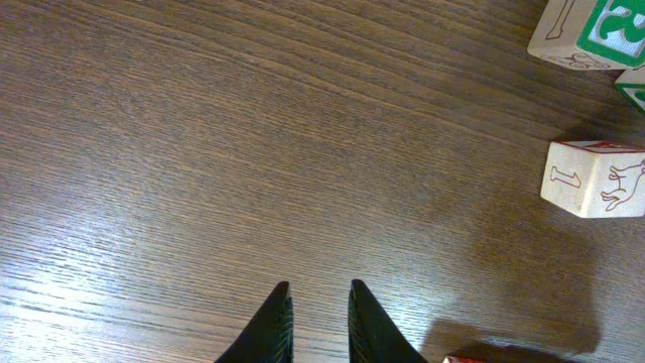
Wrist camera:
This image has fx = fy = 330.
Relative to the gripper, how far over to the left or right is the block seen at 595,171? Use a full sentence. Measured left/right from the fingertips, the block seen at 595,171 sits 12.0 cm to the right.
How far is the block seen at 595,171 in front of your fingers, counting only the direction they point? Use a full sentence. In the pointing direction, the distance still to close between the jaws and the block seen at 595,171 is 5.9 cm.
